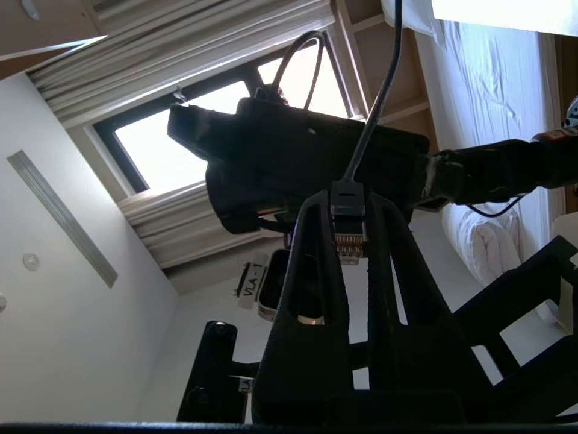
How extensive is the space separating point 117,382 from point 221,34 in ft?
6.843

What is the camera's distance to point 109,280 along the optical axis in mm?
2486

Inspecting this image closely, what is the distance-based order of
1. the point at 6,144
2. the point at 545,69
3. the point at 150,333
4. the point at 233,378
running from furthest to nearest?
the point at 150,333 → the point at 6,144 → the point at 545,69 → the point at 233,378

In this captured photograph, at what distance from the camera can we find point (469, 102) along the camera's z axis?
1.772 meters

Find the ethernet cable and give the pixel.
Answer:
(349, 231)

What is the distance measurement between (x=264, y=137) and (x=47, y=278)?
7.334 feet

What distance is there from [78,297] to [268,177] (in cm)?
232.9

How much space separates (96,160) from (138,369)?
1387 mm

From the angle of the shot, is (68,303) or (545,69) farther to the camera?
(68,303)

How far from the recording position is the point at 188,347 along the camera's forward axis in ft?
8.804

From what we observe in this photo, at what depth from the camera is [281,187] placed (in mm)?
237

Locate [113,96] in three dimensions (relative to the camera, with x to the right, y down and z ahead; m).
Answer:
(-1.078, -0.744, 2.486)

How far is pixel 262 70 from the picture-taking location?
254.7 centimetres

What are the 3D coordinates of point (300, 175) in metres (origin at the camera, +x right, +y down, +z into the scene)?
(0.007, -0.024, 0.229)

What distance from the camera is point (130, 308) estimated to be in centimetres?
259.3

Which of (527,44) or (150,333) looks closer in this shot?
(527,44)

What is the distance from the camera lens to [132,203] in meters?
2.830

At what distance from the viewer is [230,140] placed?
227mm
